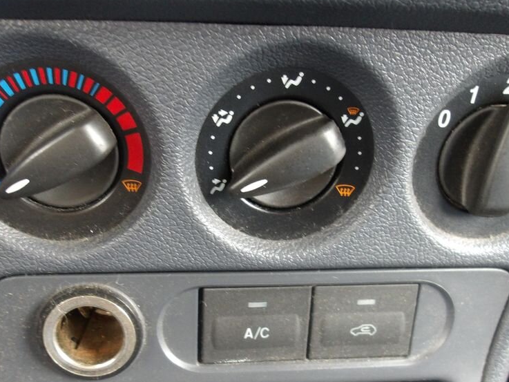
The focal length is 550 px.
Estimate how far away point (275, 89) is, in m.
0.15
